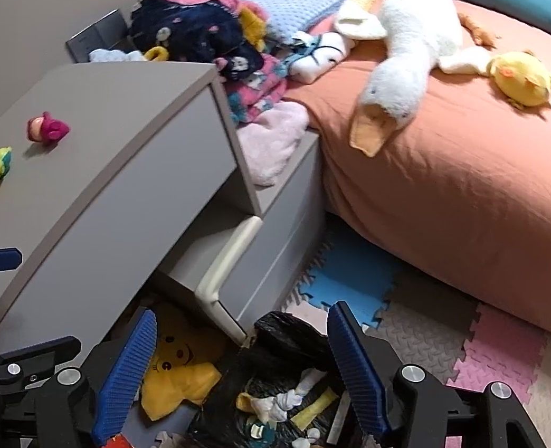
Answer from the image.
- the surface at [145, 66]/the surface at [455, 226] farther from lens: the surface at [455, 226]
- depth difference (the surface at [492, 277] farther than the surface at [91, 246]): 16 in
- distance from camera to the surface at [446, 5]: 30 in
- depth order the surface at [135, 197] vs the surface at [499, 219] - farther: the surface at [499, 219]
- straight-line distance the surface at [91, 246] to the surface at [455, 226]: 29 in
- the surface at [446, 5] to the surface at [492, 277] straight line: 33 in
